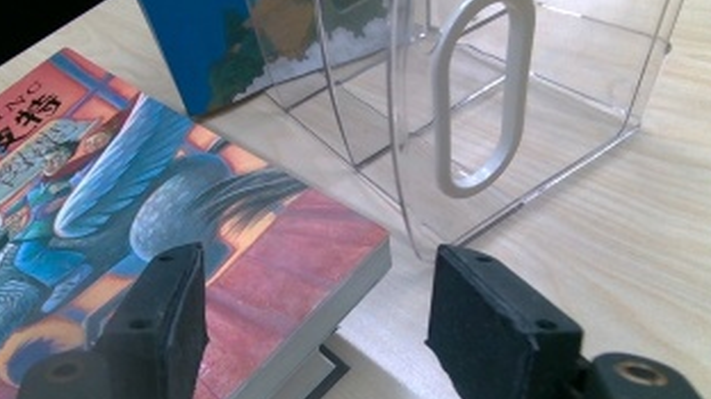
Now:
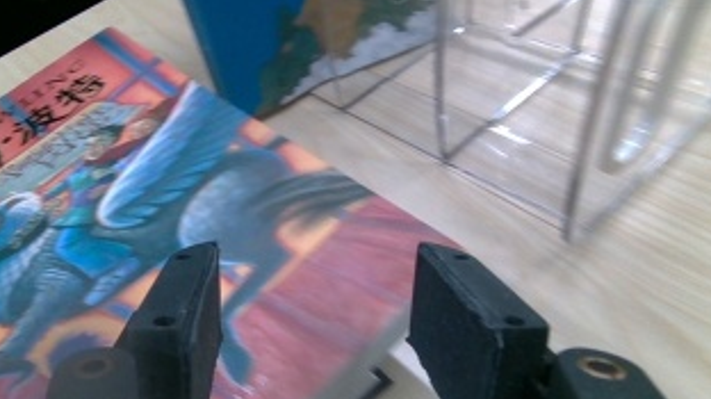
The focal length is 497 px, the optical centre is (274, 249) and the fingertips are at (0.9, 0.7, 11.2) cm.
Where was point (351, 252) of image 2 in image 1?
[286, 243]
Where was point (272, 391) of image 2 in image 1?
[210, 377]
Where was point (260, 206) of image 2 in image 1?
[204, 207]
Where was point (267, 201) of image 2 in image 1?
[211, 202]
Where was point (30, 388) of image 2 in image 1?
out of view
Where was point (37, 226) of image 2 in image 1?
out of view
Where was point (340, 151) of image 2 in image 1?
[279, 148]
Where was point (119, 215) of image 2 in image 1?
[74, 226]
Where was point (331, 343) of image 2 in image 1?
[266, 328]
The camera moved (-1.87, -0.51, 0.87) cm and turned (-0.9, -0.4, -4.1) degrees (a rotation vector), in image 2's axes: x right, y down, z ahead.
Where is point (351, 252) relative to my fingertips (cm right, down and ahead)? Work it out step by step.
Same point in image 1: (286, 243)
Lens distortion: small
Without the rotation = (286, 243) rotated by (0.9, 0.4, 4.1) degrees = (290, 236)
Shift in x = 290 − 351 = -61 px
Pixels from centre = 290 − 274 = 16 px
Depth = (focal length × move right − pixels from centre × move ahead) / shift = (497 × (-1.87) − 16 × 0.87) / (-61) = (-929.39 − 13.92) / (-61) = -943.31 / (-61) = 15.5 cm
Right of the camera = (x − centre x) × depth / focal length = (351 − 274) × 15.5 / 497 = 2.4 cm
Down from the camera = (y − centre y) × depth / focal length = (252 − 249) × 15.5 / 497 = 0.1 cm
From the fingertips = (right, down, depth) − fingertips = (2.4, 0.1, 15.5) − (0.9, 0.7, 11.2) = (1.5, -0.6, 4.3) cm
Between the fingers? no
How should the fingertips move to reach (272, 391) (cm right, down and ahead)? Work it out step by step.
Same point in image 1: (210, 377)
Lens distortion: small
Without the rotation = (210, 377) rotated by (0.9, 0.4, 4.1) degrees = (205, 364)
Shift in x = 205 − 272 = -67 px
Pixels from centre = 205 − 274 = -69 px
Depth = (focal length × move right − pixels from centre × move ahead) / shift = (497 × (-1.87) − (-69) × 0.87) / (-67) = (-929.39 − (-60.03)) / (-67) = -869.36 / (-67) = 13.0 cm
Right of the camera = (x − centre x) × depth / focal length = (272 − 274) × 13.0 / 497 = -0.1 cm
Down from the camera = (y − centre y) × depth / focal length = (391 − 249) × 13.0 / 497 = 3.7 cm
From the fingertips = (right, down, depth) − fingertips = (-0.1, 3.7, 13.0) − (0.9, 0.7, 11.2) = (-1.0, 3.0, 1.8) cm
Between the fingers? no
